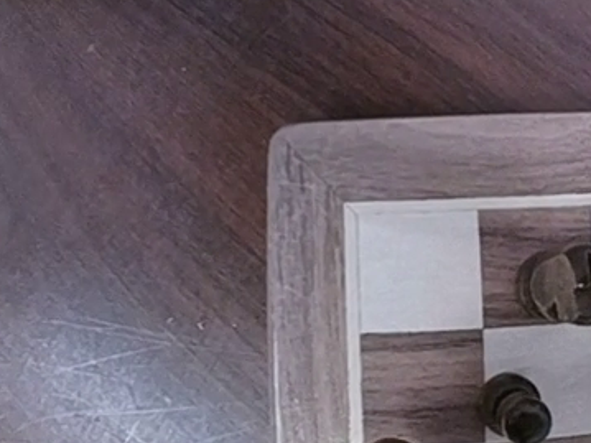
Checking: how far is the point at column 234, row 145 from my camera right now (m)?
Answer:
0.177 meters.
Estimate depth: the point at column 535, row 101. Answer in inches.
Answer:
Looks like 6.3 inches.
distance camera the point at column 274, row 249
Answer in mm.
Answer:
145 millimeters or so.
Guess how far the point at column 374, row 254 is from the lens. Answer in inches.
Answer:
It's roughly 5.5 inches from the lens.
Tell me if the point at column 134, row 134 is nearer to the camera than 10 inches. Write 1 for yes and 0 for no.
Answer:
1
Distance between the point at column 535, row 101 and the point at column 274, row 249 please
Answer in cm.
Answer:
Best guess: 9.2 centimeters.
